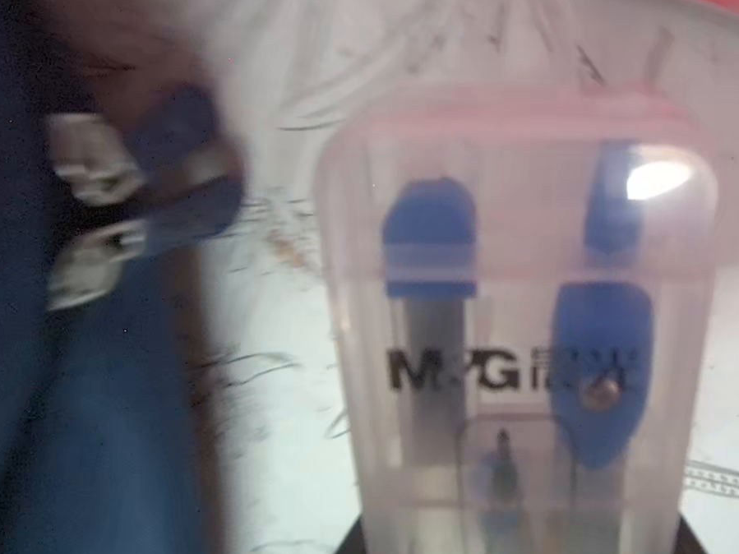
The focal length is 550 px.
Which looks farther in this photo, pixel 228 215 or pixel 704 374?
pixel 228 215

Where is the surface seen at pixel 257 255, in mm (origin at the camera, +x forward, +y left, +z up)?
(157, 27, 6)

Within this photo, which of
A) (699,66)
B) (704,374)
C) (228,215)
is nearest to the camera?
(699,66)

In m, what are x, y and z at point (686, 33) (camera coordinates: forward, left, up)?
(0.101, -0.066, 0.048)

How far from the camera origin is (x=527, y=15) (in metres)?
0.112

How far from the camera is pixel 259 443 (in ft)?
0.589

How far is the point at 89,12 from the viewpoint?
5.86 inches

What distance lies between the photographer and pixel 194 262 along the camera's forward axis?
16.5 cm

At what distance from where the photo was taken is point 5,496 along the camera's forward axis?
0.427ft

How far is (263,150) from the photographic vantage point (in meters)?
0.146

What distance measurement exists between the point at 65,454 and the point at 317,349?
5.5 cm

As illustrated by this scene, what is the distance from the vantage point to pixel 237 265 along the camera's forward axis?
160mm

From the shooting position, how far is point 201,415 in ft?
0.599

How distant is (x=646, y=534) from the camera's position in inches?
2.66

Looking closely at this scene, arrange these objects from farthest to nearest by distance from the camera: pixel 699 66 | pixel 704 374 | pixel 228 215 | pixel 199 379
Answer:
pixel 199 379 > pixel 228 215 > pixel 704 374 > pixel 699 66

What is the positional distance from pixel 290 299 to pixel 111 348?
0.039 m

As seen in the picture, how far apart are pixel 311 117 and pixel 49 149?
0.049m

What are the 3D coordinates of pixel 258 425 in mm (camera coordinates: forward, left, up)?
(177, 29, -39)

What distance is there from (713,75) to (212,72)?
0.116 metres

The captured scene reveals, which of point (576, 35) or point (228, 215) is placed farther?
point (228, 215)

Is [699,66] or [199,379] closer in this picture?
[699,66]

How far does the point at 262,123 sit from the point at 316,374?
6.4 centimetres

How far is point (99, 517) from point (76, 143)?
0.079m
